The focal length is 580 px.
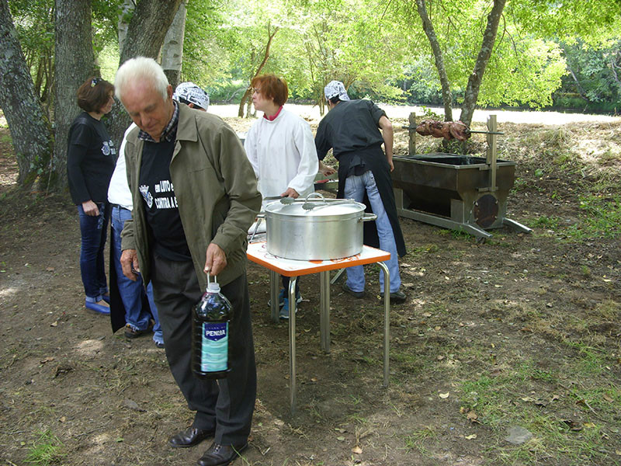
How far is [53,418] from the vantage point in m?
3.48

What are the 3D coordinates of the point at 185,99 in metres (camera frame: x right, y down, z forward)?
(-0.89, -0.95, 4.12)

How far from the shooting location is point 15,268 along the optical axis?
668 centimetres

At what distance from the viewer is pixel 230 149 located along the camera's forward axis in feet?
8.37

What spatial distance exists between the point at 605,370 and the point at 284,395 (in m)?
2.20

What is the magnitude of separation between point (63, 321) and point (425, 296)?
10.9 feet

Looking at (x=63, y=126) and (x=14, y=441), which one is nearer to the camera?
(x=14, y=441)

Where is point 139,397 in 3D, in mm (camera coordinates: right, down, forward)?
(-1111, 1066, 3736)

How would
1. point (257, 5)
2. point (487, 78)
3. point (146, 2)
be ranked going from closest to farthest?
1. point (146, 2)
2. point (487, 78)
3. point (257, 5)

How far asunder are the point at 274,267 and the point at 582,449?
6.34 feet

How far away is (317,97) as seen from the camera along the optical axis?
104 ft

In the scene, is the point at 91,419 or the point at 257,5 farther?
the point at 257,5

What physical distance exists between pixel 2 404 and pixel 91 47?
6.32 m

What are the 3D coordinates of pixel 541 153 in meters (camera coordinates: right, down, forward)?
(4.54, -1.56, 11.31)

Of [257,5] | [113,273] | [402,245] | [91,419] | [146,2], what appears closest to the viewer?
[91,419]

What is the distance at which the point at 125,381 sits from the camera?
3939 mm

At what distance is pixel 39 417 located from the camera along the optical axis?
11.5ft

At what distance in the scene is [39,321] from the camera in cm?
507

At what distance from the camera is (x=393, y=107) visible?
32875 millimetres

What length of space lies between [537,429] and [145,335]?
3017 mm

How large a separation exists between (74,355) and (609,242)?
6157 millimetres

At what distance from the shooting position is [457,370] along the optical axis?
13.2 ft

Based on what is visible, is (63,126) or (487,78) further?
(487,78)
